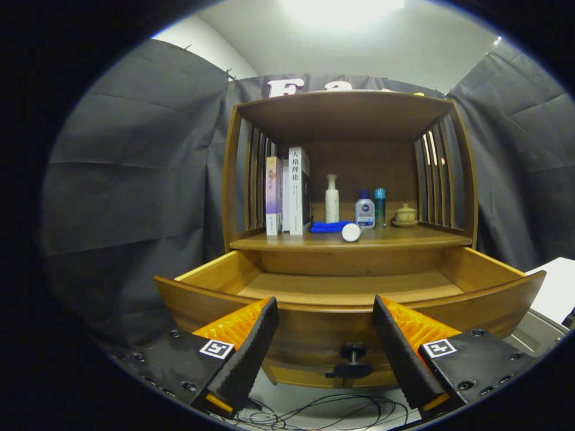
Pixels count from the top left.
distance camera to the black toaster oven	not in the image
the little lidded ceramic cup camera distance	21 inches
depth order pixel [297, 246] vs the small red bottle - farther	can't see any small red bottle
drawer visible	yes
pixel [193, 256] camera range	33 inches
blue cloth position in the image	[329, 226]
